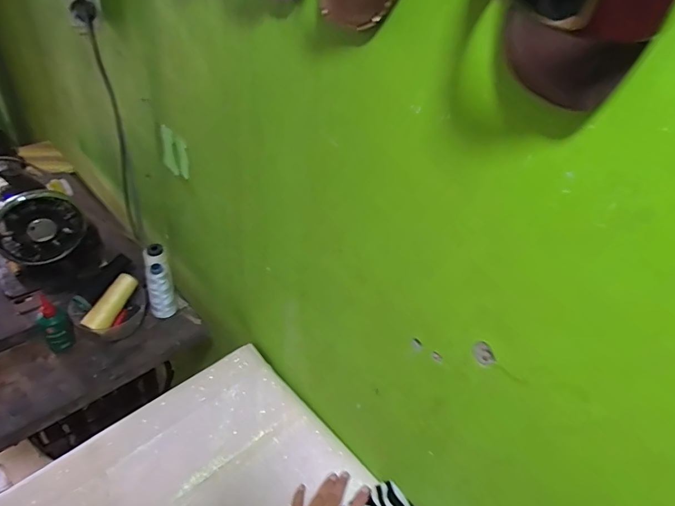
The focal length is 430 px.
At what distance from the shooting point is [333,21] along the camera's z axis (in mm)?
358

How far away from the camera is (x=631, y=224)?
26.2cm

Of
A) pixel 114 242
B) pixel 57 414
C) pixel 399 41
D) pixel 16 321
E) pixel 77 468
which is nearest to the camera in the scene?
pixel 399 41

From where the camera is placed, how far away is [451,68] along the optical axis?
1.005ft

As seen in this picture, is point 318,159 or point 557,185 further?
point 318,159

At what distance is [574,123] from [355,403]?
1.506 feet

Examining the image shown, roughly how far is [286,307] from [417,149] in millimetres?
362

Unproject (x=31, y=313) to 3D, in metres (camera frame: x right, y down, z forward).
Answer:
(-0.559, 0.110, 0.769)

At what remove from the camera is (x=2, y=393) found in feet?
2.173

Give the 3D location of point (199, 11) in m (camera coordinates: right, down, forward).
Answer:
(-0.178, -0.309, 0.537)

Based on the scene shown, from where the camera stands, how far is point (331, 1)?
0.343 meters

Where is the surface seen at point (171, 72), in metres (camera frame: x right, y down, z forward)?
(-0.259, -0.283, 0.655)

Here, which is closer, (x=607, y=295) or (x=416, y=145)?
(x=607, y=295)

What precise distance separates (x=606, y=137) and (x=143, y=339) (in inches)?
29.63

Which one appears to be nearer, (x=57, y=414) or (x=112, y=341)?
(x=57, y=414)

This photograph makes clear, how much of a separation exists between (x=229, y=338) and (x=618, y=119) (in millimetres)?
715

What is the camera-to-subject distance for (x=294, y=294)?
1.983ft

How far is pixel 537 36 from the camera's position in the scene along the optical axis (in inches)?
9.41

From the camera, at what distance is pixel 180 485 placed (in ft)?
1.949

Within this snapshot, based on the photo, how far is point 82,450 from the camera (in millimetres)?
603

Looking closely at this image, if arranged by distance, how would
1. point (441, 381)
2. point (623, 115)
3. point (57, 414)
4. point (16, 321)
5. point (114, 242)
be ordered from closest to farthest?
point (623, 115) < point (441, 381) < point (57, 414) < point (16, 321) < point (114, 242)

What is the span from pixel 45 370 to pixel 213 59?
1.872ft

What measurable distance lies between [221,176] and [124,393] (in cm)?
78.7
